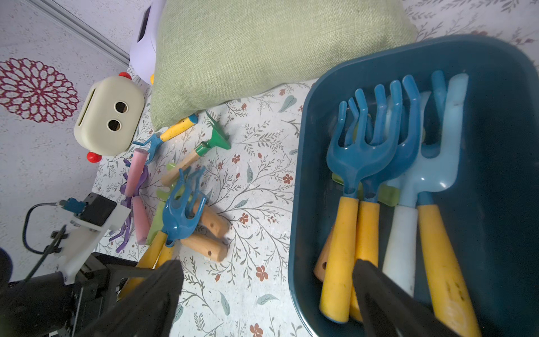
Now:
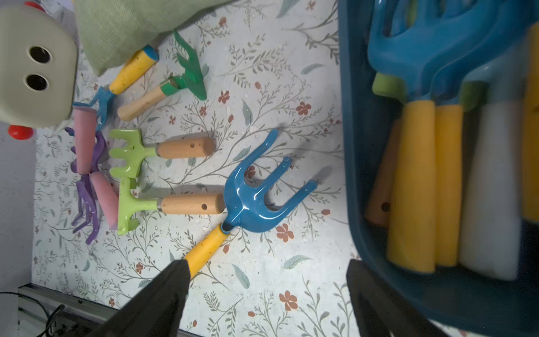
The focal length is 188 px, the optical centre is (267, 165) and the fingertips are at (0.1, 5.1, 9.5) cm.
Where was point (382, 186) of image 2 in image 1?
[326, 249]
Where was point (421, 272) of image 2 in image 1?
[336, 321]
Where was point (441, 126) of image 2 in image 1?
[362, 216]
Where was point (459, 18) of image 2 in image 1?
[375, 147]
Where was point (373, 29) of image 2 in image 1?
[333, 137]
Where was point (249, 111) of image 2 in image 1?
[251, 173]
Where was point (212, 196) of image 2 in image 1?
[217, 245]
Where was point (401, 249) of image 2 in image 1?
[325, 301]
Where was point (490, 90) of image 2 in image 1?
[401, 196]
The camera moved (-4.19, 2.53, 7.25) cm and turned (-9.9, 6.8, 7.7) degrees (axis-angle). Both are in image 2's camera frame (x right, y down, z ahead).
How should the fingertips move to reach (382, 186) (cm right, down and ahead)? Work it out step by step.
In image 1: (326, 249)
Lens distortion: small
With the camera's turn undone = (326, 249) rotated by (9.9, -6.8, -7.7) degrees = (307, 204)
Parallax in x = 307 - 382 = -75 px
Pixels from centre = 307 - 267 = 40 px
Depth = (focal length * move right - pixels from centre * move ahead) / parallax = (188 * (-4.19) - 40 * 7.25) / (-75) = (-787.72 - 290) / (-75) = -1077.72 / (-75) = 14.4 cm
Right of the camera = (x - centre x) * depth / focal length = (382 - 267) * 14.4 / 188 = 8.8 cm
Down from the camera = (y - centre y) * depth / focal length = (186 - 165) * 14.4 / 188 = 1.6 cm
From the fingertips = (right, down, depth) - fingertips = (8.8, 1.6, 14.4) - (0.1, 5.1, 9.5) = (8.7, -3.5, 4.9) cm
Would the fingertips close on that exact spot? no
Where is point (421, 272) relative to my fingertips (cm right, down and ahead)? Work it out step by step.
In image 1: (336, 321)
Lens distortion: small
With the camera's turn undone = (336, 321) rotated by (9.9, -6.8, -7.7) degrees = (321, 261)
Parallax in x = 321 - 421 = -100 px
Pixels from centre = 321 - 267 = 54 px
Depth = (focal length * move right - pixels from centre * move ahead) / parallax = (188 * (-4.19) - 54 * 7.25) / (-100) = (-787.72 - 391.5) / (-100) = -1179.22 / (-100) = 11.8 cm
Right of the camera: about 9.7 cm
Down from the camera: about 6.3 cm
From the fingertips = (right, down, depth) - fingertips = (9.7, 6.3, 11.8) - (0.1, 5.1, 9.5) = (9.6, 1.2, 2.3) cm
Would the fingertips close on that exact spot? no
